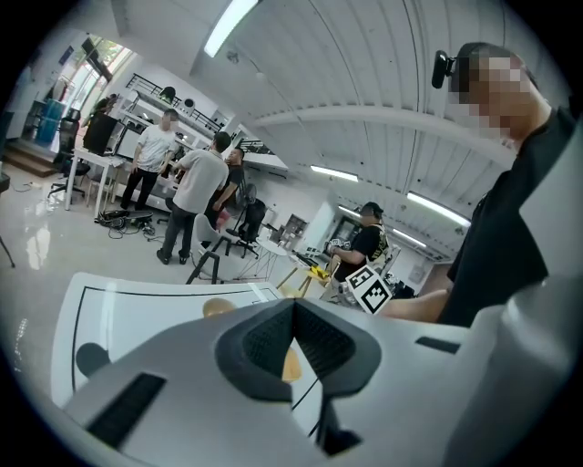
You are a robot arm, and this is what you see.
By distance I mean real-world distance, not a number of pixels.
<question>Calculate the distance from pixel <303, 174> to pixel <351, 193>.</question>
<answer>About 178.2 cm.</answer>
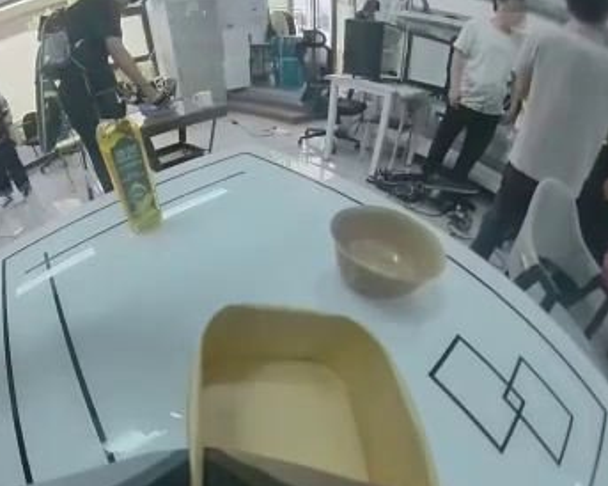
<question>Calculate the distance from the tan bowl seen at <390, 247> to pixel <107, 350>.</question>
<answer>About 31.9 cm.</answer>
